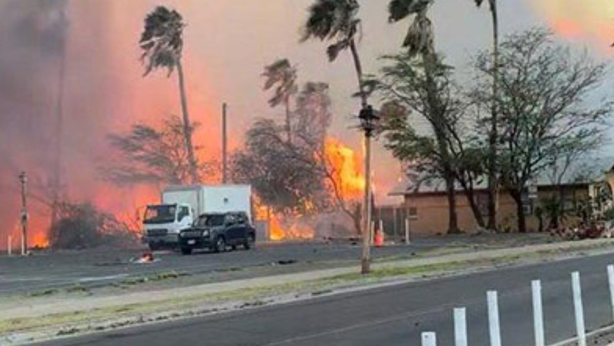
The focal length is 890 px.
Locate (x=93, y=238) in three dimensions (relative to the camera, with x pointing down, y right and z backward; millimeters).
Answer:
(4340, -14055, -59252)

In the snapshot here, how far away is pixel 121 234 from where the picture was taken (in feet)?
199

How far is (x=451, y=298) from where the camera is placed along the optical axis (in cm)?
1678

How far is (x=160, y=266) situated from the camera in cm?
2977

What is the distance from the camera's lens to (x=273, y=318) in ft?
48.6

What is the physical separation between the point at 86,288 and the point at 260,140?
42503 mm

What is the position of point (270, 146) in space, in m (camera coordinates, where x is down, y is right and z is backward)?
(-1.88, -2.59, -63.11)

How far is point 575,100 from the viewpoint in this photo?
45.1m

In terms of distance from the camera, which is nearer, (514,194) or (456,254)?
(456,254)

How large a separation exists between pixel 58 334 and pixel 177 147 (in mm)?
51713

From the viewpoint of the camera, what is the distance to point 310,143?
61.2 m

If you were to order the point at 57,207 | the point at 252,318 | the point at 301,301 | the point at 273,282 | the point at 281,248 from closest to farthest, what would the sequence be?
the point at 252,318
the point at 301,301
the point at 273,282
the point at 281,248
the point at 57,207

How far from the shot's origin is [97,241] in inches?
2332

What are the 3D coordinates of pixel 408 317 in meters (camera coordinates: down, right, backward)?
(2.31, 1.62, -14.14)

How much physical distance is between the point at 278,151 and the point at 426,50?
17.4 m

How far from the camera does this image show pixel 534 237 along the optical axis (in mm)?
40624

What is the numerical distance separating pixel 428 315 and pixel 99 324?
5321 millimetres

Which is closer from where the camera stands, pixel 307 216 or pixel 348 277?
pixel 348 277

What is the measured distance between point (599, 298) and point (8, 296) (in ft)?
42.0

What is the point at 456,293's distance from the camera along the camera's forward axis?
1768cm

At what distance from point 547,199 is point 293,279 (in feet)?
102

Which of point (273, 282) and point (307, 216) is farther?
point (307, 216)

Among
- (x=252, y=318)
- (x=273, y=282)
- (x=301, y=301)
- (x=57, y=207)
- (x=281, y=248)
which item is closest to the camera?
(x=252, y=318)
